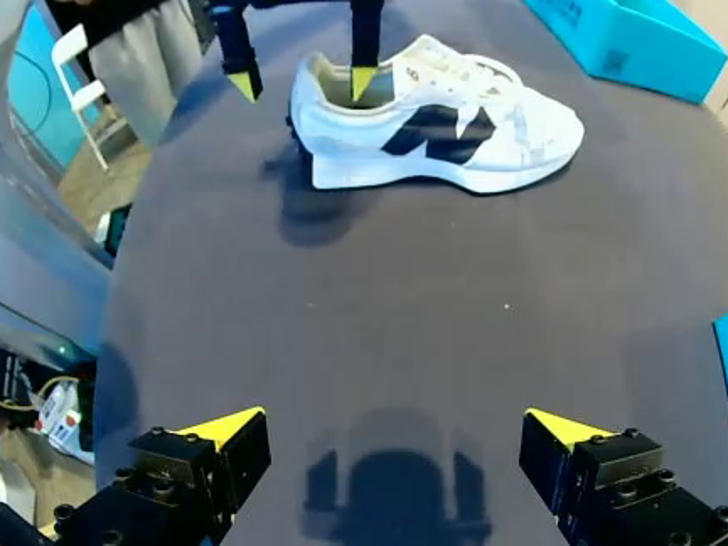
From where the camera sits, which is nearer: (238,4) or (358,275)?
(238,4)

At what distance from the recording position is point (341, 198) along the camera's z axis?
33.4cm

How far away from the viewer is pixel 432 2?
544 millimetres

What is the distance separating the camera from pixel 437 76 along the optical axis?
9.69 inches

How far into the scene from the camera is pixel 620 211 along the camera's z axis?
0.301 metres

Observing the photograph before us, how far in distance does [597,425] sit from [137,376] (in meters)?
0.404

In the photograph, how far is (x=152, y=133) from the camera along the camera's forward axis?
3.020 feet

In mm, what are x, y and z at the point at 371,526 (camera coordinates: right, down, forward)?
(1, 182, 209)

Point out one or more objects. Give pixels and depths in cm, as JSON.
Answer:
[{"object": "white shoe", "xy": [442, 133], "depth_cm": 27.5}]

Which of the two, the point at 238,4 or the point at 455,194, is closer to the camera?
the point at 238,4

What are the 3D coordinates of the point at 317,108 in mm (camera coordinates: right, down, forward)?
(-39, -133, 264)

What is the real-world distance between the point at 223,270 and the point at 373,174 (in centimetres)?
16.4

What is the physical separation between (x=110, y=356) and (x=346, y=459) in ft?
0.838

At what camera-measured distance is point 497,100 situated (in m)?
0.257

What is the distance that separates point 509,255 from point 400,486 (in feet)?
0.689

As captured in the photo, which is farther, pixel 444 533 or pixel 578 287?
pixel 578 287

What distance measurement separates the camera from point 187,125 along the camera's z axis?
1.386 feet

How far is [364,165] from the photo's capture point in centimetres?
31.0
